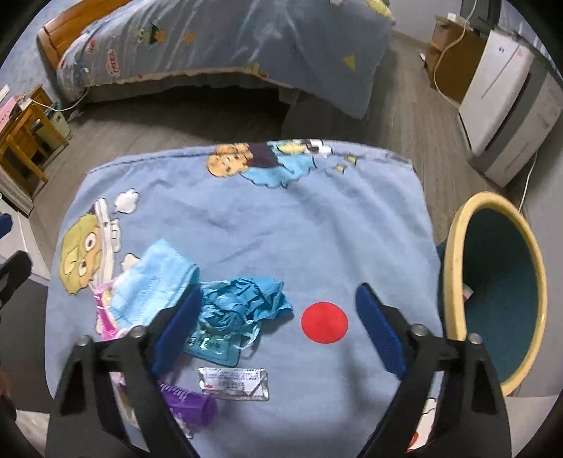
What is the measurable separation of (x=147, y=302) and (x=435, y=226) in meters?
0.595

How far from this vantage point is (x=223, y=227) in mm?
208

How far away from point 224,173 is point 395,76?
1.196 m

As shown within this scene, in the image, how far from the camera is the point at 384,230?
0.624ft

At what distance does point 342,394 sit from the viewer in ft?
0.445

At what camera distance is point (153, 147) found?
603 millimetres

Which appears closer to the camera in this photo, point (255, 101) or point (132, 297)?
point (132, 297)

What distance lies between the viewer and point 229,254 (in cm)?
19.7

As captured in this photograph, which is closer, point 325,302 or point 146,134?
point 325,302

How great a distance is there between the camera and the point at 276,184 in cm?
22.1

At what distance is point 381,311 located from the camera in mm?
81

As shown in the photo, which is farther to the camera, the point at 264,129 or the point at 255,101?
the point at 255,101

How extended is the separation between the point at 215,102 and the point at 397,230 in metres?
0.774

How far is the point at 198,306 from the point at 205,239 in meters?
0.108

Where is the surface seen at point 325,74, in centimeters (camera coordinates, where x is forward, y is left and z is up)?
(33.8, -9.2, 30.8)

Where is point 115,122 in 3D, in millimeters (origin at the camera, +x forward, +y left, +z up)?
(724, 787, 524)

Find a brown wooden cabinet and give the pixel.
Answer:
(454,60)

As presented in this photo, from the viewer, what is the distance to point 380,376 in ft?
0.453

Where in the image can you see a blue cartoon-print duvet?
[229, 39]
